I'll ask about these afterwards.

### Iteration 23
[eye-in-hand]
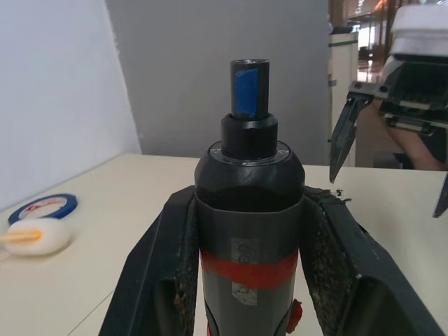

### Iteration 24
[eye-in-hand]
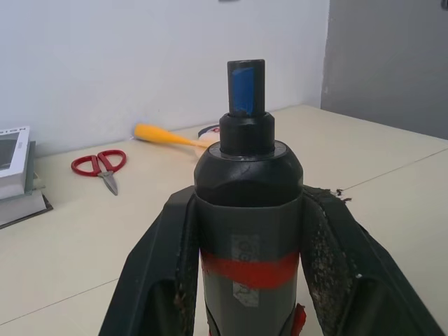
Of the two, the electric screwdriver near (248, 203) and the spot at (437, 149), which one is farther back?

spot at (437, 149)

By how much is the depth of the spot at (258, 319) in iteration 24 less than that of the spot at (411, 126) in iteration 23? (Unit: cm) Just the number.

9.8

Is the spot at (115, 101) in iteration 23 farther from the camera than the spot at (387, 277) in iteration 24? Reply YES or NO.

YES

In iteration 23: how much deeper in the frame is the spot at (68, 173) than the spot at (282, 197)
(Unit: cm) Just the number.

61.6

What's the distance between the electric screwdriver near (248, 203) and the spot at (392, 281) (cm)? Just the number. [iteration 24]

3.8

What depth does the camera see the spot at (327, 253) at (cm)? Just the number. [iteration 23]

6.8

